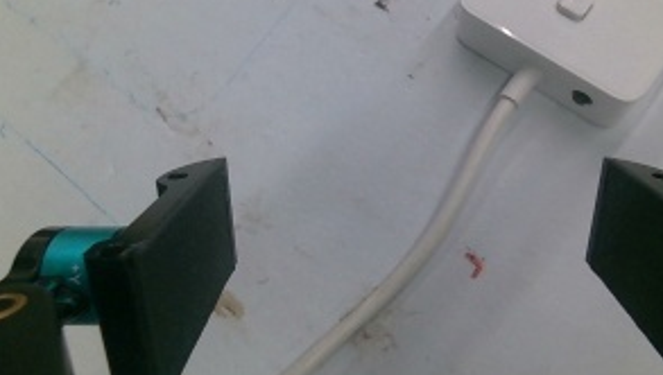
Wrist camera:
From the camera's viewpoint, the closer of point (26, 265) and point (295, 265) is point (26, 265).
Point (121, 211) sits 10 in from the camera.
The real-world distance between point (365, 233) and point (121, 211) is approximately 5 in.
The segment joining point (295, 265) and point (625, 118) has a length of 6 in.
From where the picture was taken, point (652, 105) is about 8 in away.
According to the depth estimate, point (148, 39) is 11 in from the camera.
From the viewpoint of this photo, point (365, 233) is 9 in away.
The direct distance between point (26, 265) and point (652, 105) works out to 9 in.
